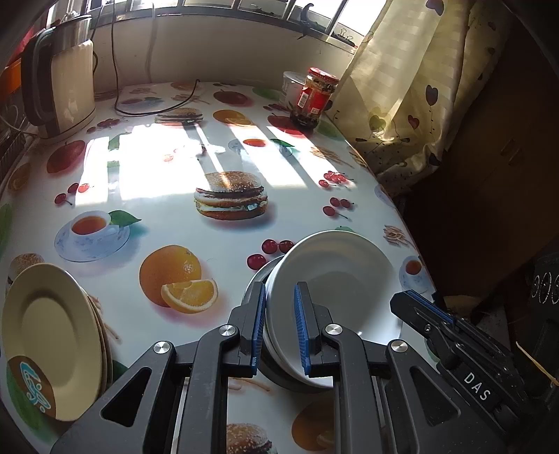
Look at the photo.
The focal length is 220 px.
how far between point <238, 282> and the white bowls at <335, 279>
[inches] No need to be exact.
4 inches.
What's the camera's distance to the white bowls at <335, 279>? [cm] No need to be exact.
16 centimetres.
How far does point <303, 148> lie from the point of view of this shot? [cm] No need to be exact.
38 centimetres.
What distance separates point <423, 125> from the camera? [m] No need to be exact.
0.51 metres.
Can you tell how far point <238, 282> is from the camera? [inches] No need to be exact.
8 inches.
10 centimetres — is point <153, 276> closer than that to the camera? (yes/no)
No.
